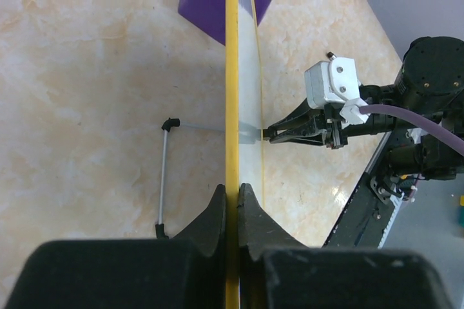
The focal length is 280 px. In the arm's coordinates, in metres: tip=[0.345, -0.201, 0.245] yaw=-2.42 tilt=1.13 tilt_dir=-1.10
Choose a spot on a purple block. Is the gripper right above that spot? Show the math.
Purple block: pixel (202, 12)
Spot straight below the gripper: (149, 200)
Gap right in the image ≈ 0.048 m
Gap up in the image ≈ 0.255 m
Image right, in the arm's axes = (cos(yaw), sin(yaw)) = (cos(-2.42), sin(-2.42)) = (-0.751, -0.661)
Image up, in the arm's axes = (-sin(yaw), cos(yaw)) = (0.661, -0.751)
Move = gap right * image right + gap up * image up = 0.048 * (-0.751, -0.661) + 0.255 * (0.661, -0.751) = (0.133, -0.223) m
New position = tip + move = (0.345, -0.201) + (0.133, -0.223) = (0.478, -0.424) m
Length of the move = sqrt(0.133^2 + (-0.223)^2) = 0.260 m
Lined up (within 0.02 m)? 0.260 >= 0.02, so no
